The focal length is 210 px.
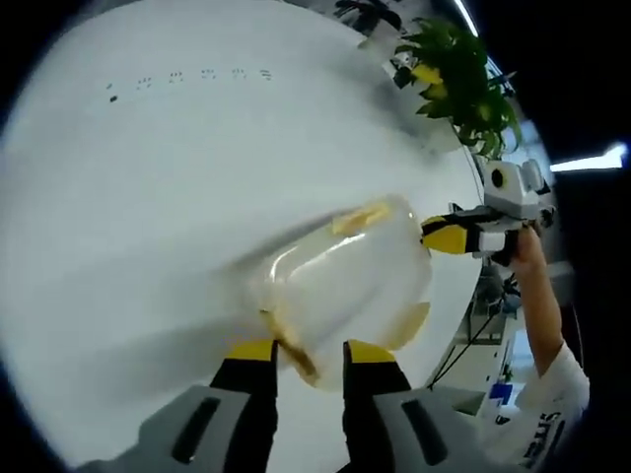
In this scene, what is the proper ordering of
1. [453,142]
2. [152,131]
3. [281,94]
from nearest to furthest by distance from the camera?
[152,131] → [281,94] → [453,142]

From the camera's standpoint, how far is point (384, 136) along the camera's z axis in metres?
0.348

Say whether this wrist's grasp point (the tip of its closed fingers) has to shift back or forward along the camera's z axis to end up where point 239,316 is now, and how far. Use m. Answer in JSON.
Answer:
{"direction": "forward", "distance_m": 0.042}

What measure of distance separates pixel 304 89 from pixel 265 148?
0.154 m

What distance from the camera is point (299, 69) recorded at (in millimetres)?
269

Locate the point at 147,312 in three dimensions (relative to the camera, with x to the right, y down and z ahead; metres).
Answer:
(-0.136, 0.057, 0.124)

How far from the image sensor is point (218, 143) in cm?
18.1

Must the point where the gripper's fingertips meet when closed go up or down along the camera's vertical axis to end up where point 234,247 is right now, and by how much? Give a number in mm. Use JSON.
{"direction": "up", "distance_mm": 47}

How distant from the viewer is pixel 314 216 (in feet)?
0.743

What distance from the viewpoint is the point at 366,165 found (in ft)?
0.964

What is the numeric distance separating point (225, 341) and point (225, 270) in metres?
0.063

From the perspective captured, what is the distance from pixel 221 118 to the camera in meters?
0.186

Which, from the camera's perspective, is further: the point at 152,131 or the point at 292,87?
the point at 292,87

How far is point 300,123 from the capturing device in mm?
242

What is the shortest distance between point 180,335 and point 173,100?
249 mm

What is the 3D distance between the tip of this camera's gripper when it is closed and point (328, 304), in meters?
0.057

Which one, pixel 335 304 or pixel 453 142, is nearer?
pixel 335 304

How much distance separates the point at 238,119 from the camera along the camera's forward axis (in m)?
0.196

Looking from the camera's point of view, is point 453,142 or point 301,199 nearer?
point 301,199

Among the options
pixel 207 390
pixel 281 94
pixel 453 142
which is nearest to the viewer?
pixel 207 390

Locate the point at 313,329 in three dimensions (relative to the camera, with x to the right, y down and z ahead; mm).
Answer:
(1, 74, 170)

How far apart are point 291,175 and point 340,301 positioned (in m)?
0.141

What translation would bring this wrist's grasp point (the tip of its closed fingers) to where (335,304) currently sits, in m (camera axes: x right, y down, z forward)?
(0.024, 0.004, 0.057)

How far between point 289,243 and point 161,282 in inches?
5.00

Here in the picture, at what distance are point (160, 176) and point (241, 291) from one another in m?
0.132

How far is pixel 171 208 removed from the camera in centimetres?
15.0

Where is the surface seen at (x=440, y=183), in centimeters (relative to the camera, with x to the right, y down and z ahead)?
(33.8, -16.0, 45.7)
